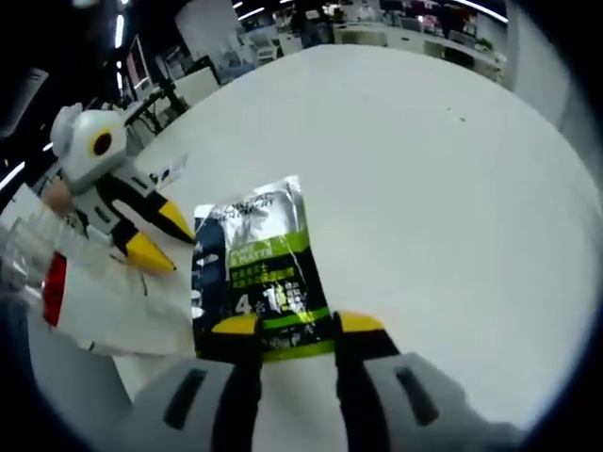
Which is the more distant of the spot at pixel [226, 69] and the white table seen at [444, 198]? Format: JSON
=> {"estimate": "spot at pixel [226, 69]"}
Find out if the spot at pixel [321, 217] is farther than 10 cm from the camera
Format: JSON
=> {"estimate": true}
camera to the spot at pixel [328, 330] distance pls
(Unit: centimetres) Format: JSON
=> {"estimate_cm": 11.5}
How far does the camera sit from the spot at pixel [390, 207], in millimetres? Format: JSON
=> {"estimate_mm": 153}
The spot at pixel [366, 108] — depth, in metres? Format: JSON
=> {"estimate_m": 0.240}
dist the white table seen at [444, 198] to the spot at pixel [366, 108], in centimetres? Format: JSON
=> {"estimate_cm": 17.7}
